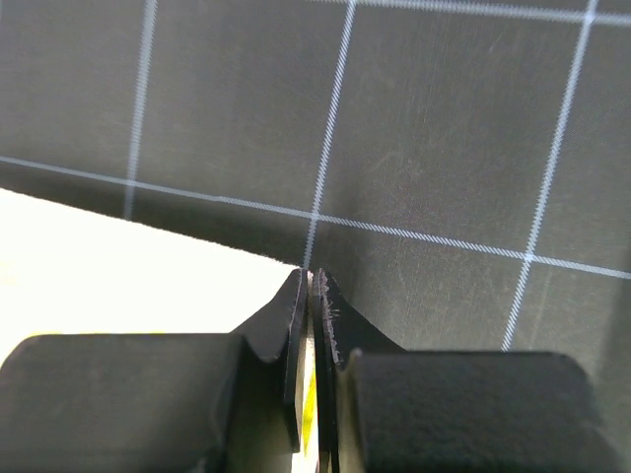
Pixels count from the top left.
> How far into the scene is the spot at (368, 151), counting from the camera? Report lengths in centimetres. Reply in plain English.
The distance from the camera to the spot at (368, 151) is 19.1 centimetres.
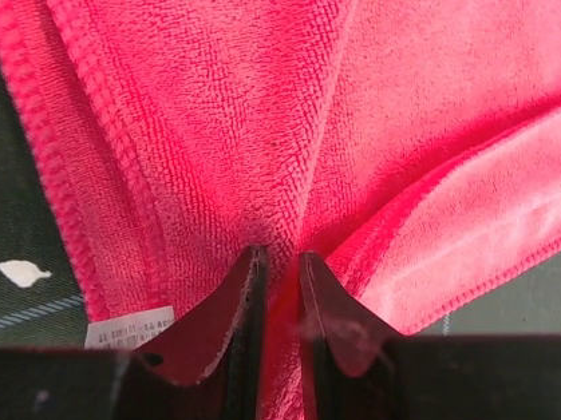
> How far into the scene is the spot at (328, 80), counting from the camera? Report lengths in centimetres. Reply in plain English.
The distance from the camera to the spot at (328, 80) is 14.3 centimetres.
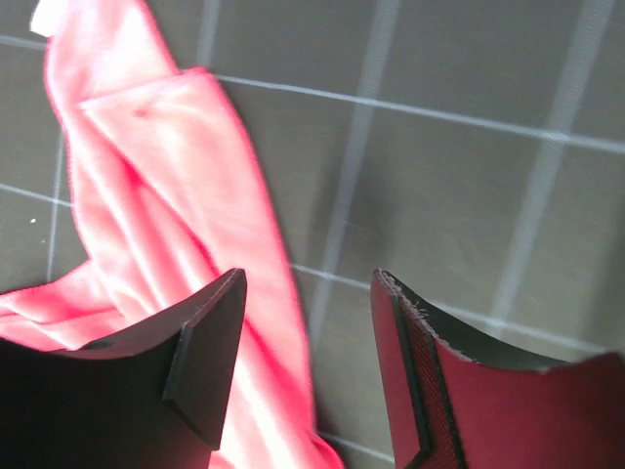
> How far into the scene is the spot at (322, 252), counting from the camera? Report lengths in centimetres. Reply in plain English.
The distance from the camera to the spot at (322, 252) is 24.2 centimetres.
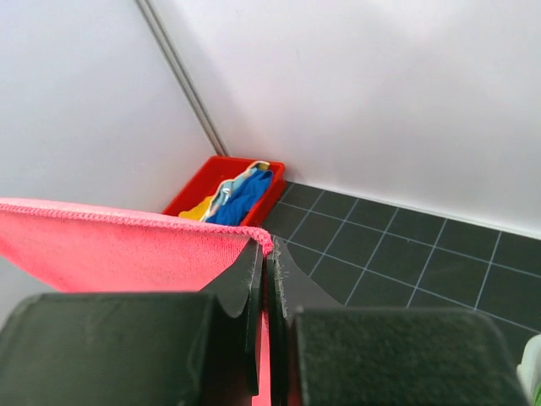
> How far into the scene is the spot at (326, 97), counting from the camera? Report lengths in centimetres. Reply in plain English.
The distance from the camera to the spot at (326, 97) is 71.5 centimetres.
